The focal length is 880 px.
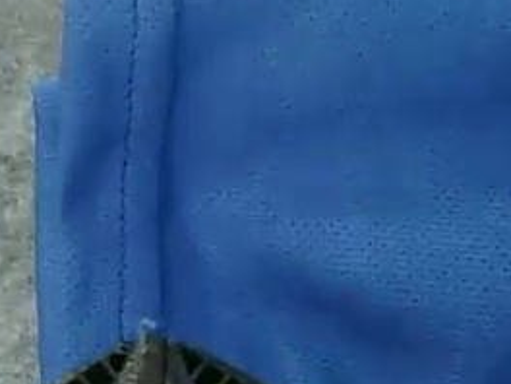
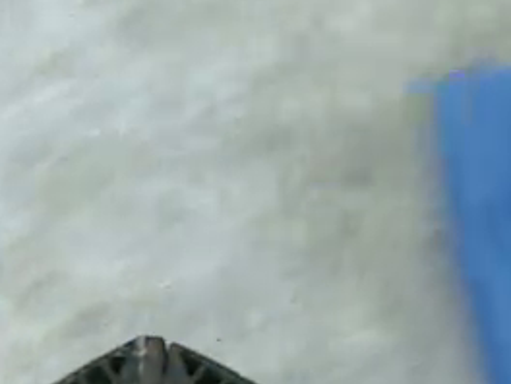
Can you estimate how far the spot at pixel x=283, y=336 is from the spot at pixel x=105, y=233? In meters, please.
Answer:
In the real scene, the spot at pixel x=105, y=233 and the spot at pixel x=283, y=336 are separated by 0.040 m, point to point.
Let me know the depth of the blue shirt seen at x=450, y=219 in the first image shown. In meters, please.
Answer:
The blue shirt seen at x=450, y=219 in the first image shown has a depth from the camera of 0.156 m.
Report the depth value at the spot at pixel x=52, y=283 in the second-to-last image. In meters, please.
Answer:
The depth of the spot at pixel x=52, y=283 in the second-to-last image is 0.155 m.
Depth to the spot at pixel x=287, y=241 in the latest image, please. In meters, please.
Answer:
The camera sees the spot at pixel x=287, y=241 in the latest image at a depth of 0.172 m.
